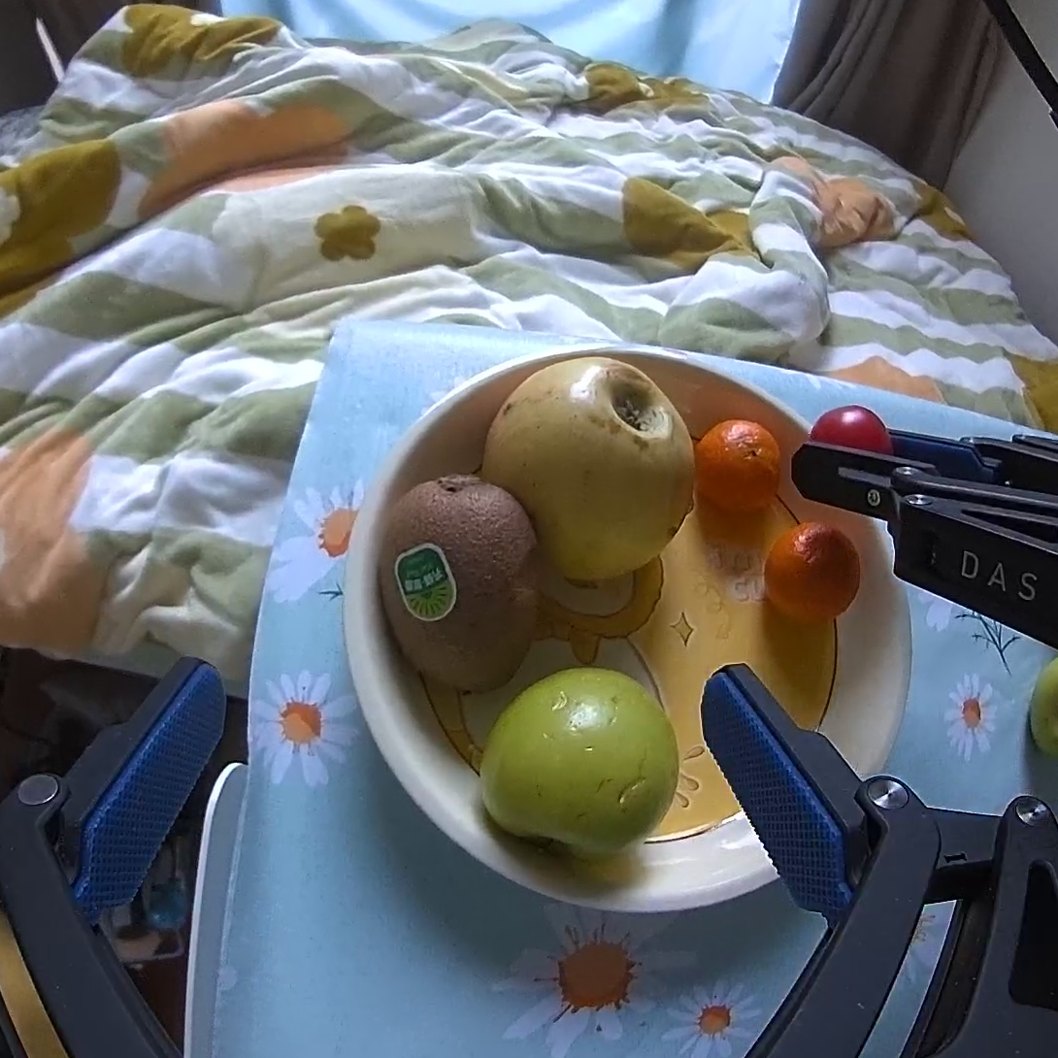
Prompt: From the camera's view, to catch the kiwi before it topples sideways into the small red fruit at column 851, row 429, put the support on its left or right side?
Response: Right

Prompt: Would the kiwi have to move leftward in the image to sit directly above or below the small red fruit at column 851, row 429?
Response: No

